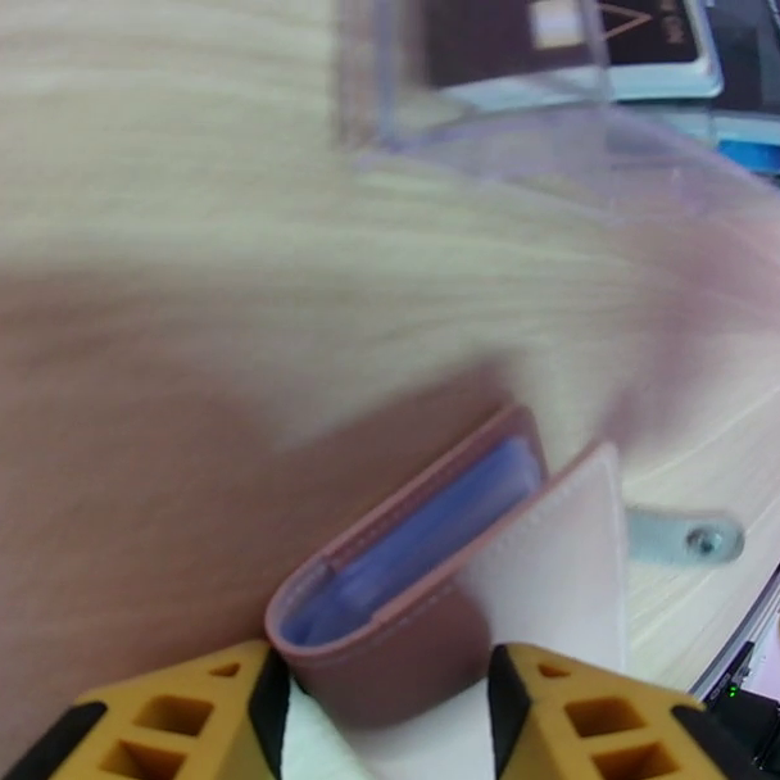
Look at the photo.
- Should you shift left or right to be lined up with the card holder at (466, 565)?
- Right
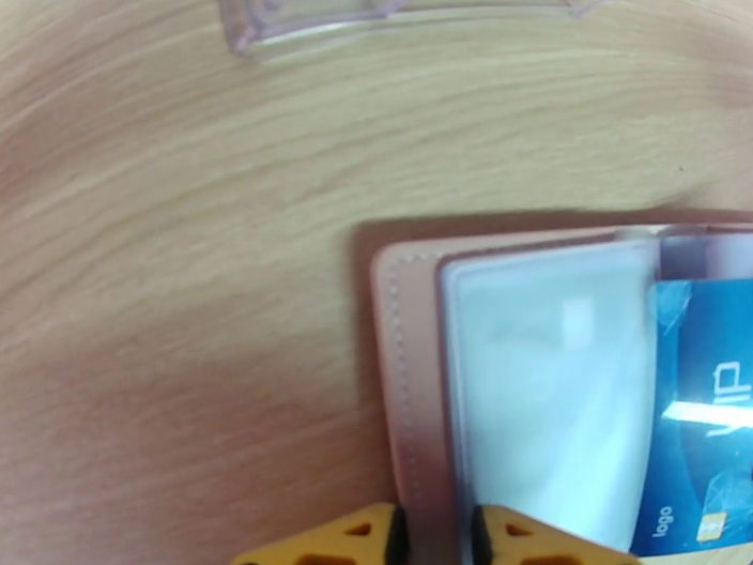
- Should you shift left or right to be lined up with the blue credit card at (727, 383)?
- Right
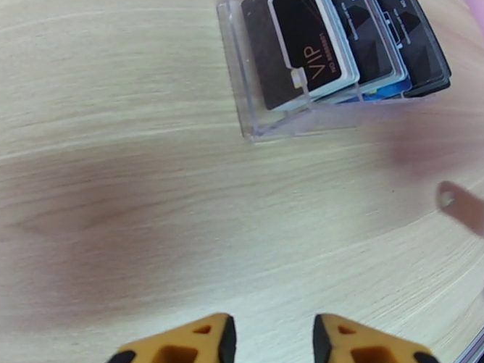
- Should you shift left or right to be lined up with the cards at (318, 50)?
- Right
